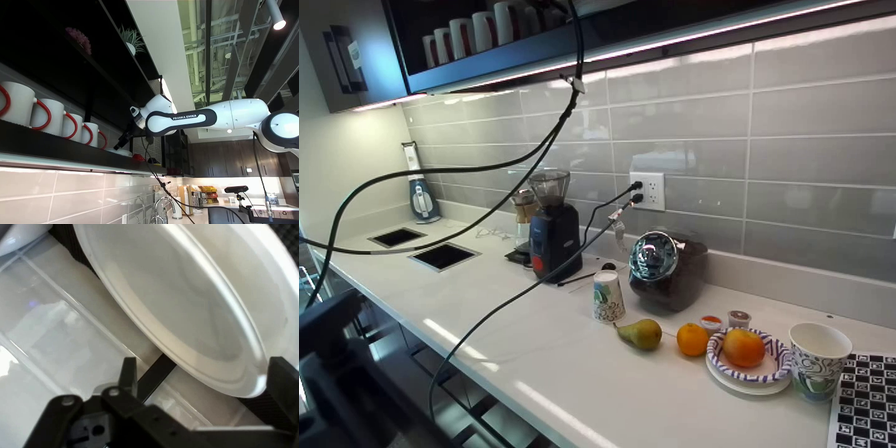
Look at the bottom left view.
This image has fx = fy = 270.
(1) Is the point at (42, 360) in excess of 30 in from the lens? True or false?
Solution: False.
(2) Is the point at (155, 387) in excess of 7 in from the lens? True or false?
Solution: True.
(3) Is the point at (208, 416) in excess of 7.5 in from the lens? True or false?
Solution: True.
